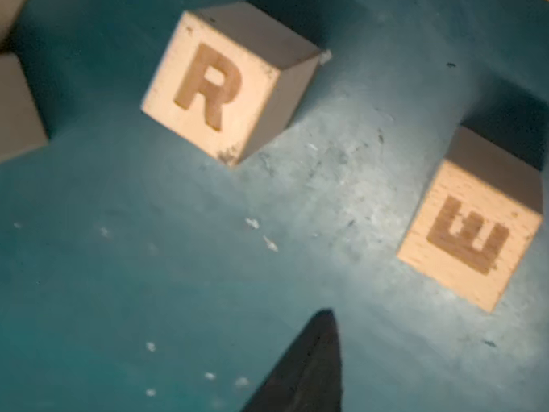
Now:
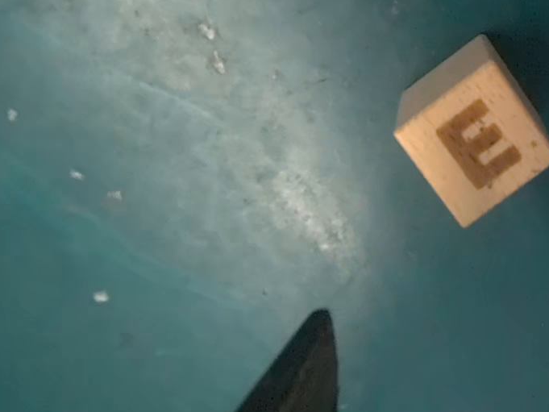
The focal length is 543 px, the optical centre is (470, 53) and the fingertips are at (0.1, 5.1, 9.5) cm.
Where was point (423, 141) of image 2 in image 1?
[420, 252]
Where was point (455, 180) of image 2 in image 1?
[462, 274]
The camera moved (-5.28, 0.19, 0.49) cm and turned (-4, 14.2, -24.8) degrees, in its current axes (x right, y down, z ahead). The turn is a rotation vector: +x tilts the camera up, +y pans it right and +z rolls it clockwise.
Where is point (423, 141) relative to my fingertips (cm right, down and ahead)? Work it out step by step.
In image 1: (420, 252)
Lens distortion: small
Without the rotation = (420, 252) rotated by (4, -14.2, 24.8) degrees = (208, 153)
Parallax in x = 208 - 423 = -215 px
Pixels from centre = 208 - 470 = -262 px
Depth = (focal length * move right - pixels from centre * move ahead) / parallax = (543 * (-5.28) - (-262) * 0.49) / (-215) = (-2867.04 - (-128.38)) / (-215) = -2738.66 / (-215) = 12.7 cm
Right of the camera ≈ -1.1 cm
Down from the camera ≈ 1.9 cm
From the fingertips = (right, down, depth) - fingertips = (-1.1, 1.9, 12.7) - (0.1, 5.1, 9.5) = (-1.2, -3.2, 3.2) cm
Between the fingers? no
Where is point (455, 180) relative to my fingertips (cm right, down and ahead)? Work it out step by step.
In image 1: (462, 274)
Lens distortion: small
Without the rotation = (462, 274) rotated by (4, -14.2, 24.8) degrees = (242, 189)
Parallax in x = 242 - 455 = -213 px
Pixels from centre = 242 - 470 = -228 px
Depth = (focal length * move right - pixels from centre * move ahead) / parallax = (543 * (-5.28) - (-228) * 0.49) / (-213) = (-2867.04 - (-111.72)) / (-213) = -2755.32 / (-213) = 12.9 cm
Right of the camera ≈ -0.4 cm
Down from the camera ≈ 2.8 cm
From the fingertips = (right, down, depth) - fingertips = (-0.4, 2.8, 12.9) - (0.1, 5.1, 9.5) = (-0.5, -2.3, 3.4) cm
Between the fingers? no
